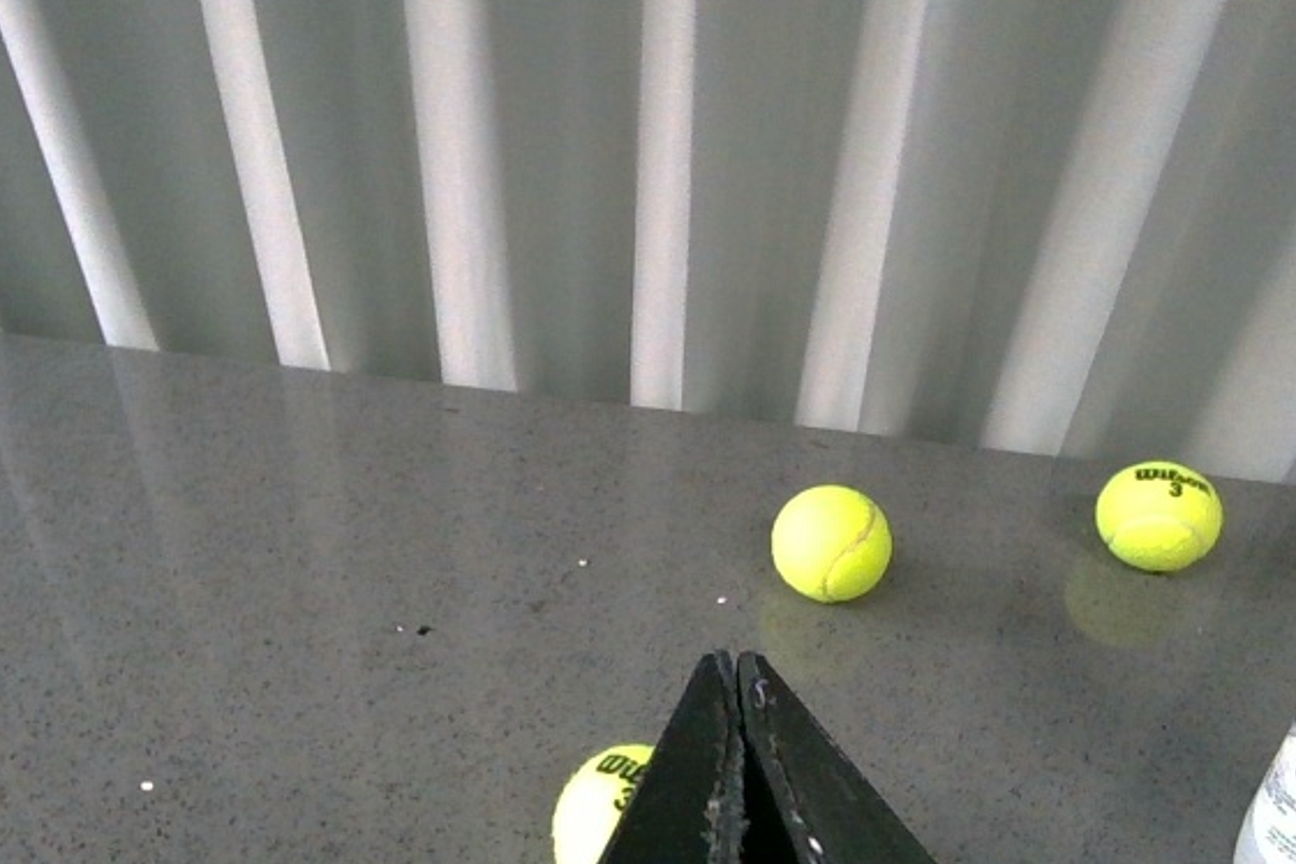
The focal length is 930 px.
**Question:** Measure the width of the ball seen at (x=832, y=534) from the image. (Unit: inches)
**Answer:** 2.6

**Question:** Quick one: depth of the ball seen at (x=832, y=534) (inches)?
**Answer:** 20.0

